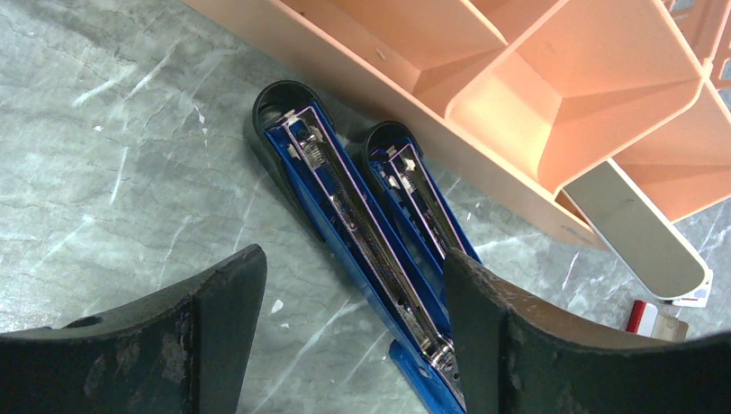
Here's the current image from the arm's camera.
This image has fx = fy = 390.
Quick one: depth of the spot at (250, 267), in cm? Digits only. 13.0
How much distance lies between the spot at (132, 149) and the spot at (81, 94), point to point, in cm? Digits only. 2.3
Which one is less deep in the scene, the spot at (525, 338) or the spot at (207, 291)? spot at (525, 338)
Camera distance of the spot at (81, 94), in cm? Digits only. 12.9
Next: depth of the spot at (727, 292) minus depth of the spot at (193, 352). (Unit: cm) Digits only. 34.1
